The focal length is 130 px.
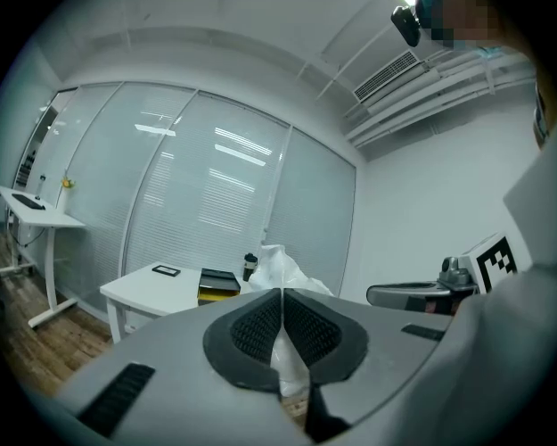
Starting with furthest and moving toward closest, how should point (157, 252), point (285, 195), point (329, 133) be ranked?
point (329, 133)
point (285, 195)
point (157, 252)

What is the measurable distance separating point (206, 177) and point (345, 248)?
1640 mm

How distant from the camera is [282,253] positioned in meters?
0.134

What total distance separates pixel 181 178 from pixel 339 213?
5.318 ft

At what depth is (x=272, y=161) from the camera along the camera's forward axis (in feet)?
4.004

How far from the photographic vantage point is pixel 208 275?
67.2cm

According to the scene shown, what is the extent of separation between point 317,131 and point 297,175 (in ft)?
2.563

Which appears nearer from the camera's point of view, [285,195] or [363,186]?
[285,195]

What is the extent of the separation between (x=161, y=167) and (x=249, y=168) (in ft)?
2.404

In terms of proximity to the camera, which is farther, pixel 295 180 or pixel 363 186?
pixel 363 186

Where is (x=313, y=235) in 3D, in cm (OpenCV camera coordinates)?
(35.3, 13.2, 133.5)

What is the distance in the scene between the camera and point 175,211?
0.867 metres

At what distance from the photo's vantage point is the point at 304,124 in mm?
1423

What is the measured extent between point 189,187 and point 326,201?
1.339 m

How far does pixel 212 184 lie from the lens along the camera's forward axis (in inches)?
39.11

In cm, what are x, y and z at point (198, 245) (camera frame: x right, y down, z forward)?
(-60.4, 17.2, 92.2)

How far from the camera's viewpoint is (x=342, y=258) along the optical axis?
4.880 ft

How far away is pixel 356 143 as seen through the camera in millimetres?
1715

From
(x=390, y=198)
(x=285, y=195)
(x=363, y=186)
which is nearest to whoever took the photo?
(x=285, y=195)

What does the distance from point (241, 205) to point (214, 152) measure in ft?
1.721

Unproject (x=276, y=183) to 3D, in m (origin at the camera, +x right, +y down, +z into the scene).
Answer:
(-0.017, -0.365, 1.204)

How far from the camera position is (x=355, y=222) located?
1.592m

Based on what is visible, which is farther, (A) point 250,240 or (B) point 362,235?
(B) point 362,235
